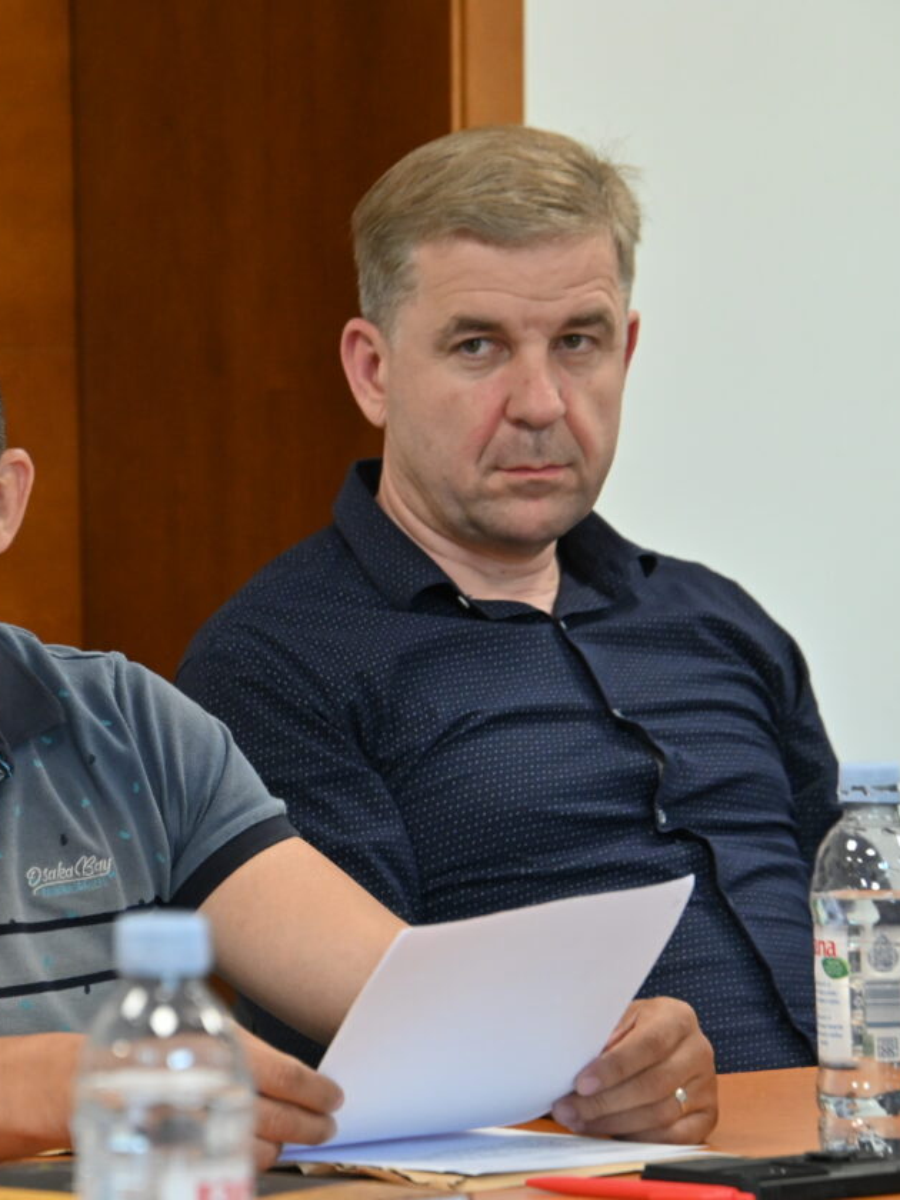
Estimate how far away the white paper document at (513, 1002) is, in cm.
332.0
